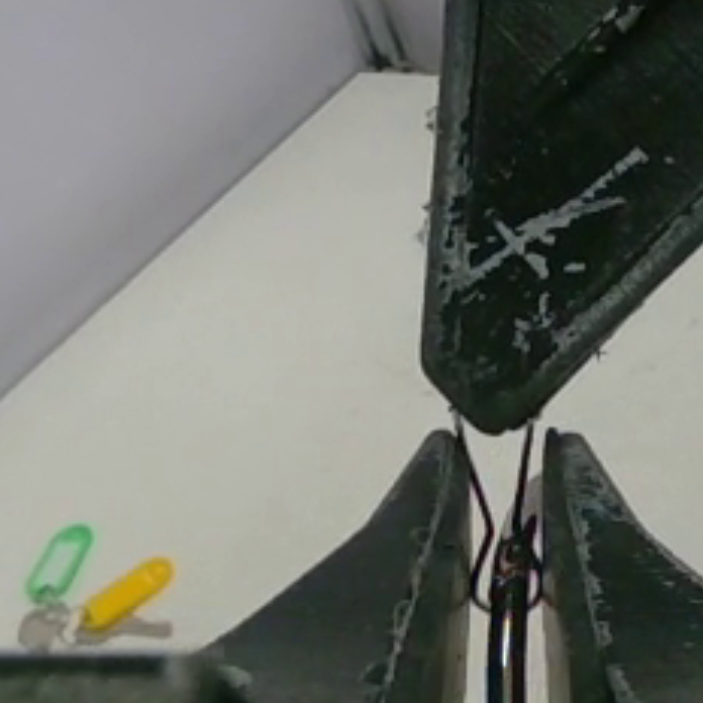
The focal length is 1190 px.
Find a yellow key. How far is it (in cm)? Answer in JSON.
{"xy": [134, 589], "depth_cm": 57.2}
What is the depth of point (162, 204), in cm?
84.5
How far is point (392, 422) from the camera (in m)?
0.619
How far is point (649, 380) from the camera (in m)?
0.587
